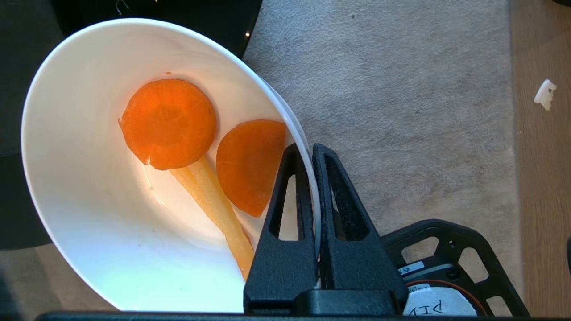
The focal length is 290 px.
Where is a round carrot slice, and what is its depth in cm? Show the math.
Position in the image: (167, 121)
Edges: (136, 156), (202, 91)
Size in pixels = √((202 - 136)² + (156 - 91)²) = 93 px
Real size ≈ 4.3 cm
Depth = focal length · real size / size in pixels = 290 · 4.3 / 93 = 13.4 cm
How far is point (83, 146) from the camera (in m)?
0.129
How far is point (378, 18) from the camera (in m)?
0.682
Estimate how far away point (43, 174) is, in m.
0.115
